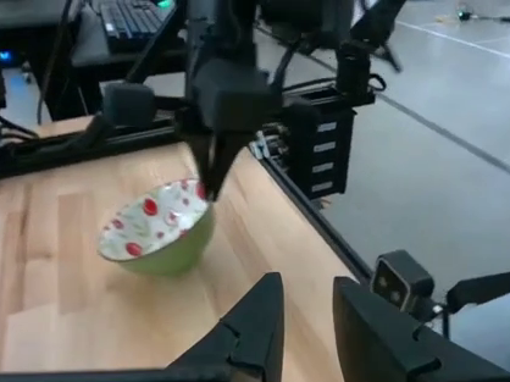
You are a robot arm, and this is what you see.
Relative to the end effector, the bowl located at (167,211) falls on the left.
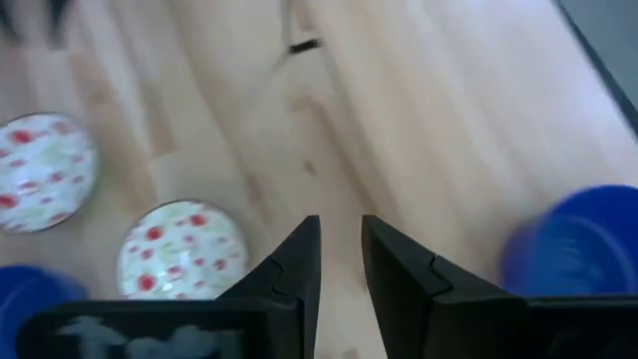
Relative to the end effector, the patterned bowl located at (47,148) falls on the left.
